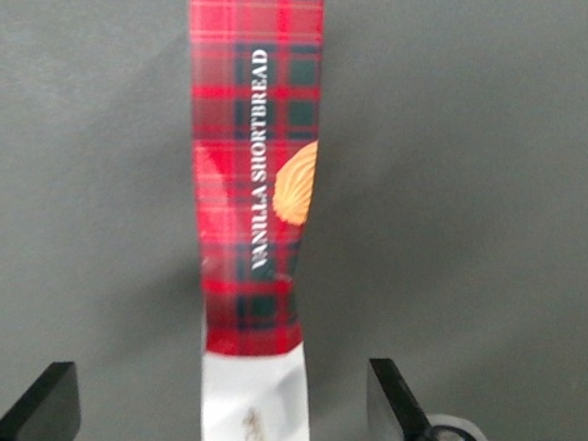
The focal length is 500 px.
### Determine whether the table seen at (509, 146) or the box seen at (255, 212) is closer to the camera.
That's the box.

### distance from camera to the surface at (479, 309)? Round it.
It's roughly 30 cm from the lens.

### The surface at (156, 78) is how far from the camera? Round it.
That's 24 cm.

### Let me know the depth of the surface at (566, 100). Round it.
It's roughly 28 cm from the lens.

### How far is the surface at (110, 410) from where the picture was taken? Round it.
Looks like 27 cm.

### How far is the box seen at (255, 212) away from the table seen at (509, 146)? Round it.
approx 19 cm

### Verify: the surface at (33, 158) has smaller depth from the camera than the surface at (92, 408).
Yep

